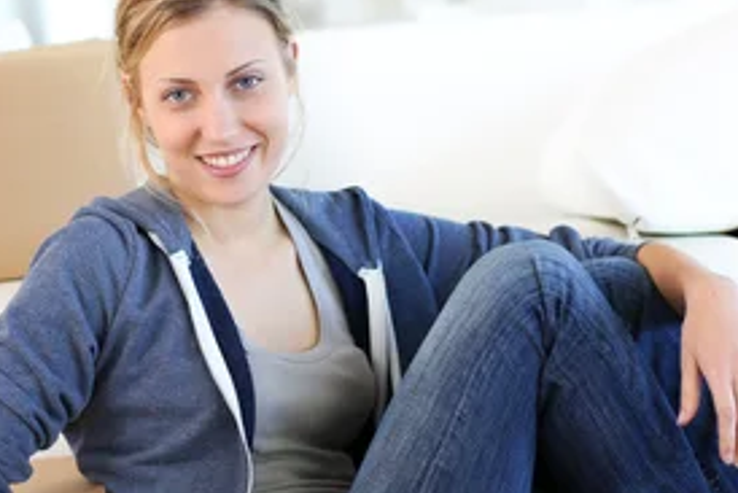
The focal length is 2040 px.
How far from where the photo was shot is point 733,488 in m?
1.68

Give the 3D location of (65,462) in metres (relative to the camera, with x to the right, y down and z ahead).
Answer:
(-0.27, 0.19, 1.79)

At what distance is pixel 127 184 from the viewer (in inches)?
90.3

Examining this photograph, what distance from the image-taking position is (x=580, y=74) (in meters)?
2.63

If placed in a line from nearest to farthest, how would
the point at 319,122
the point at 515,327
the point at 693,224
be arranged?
the point at 515,327 < the point at 693,224 < the point at 319,122

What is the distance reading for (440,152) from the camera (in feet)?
8.47

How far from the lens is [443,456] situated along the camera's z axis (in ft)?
5.14

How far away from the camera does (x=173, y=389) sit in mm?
1634

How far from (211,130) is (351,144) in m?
0.87

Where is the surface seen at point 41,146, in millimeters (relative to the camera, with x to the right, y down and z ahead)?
(-367, -112, 2295)

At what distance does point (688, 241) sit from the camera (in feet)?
7.00

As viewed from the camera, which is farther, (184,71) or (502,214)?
(502,214)

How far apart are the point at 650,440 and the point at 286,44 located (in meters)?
0.48

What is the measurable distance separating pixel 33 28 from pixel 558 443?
6.01 metres

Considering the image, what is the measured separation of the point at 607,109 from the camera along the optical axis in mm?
2179

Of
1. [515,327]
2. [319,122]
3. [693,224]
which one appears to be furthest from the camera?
[319,122]

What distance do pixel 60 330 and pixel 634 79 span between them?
2.76 ft

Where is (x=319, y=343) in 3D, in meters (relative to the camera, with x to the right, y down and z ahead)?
(-0.04, 0.08, 1.77)

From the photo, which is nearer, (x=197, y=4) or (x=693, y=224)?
(x=197, y=4)

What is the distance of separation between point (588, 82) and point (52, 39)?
4.94 meters

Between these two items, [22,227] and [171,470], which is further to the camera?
[22,227]

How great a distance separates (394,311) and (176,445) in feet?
0.92

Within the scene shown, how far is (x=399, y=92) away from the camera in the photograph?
2.58m
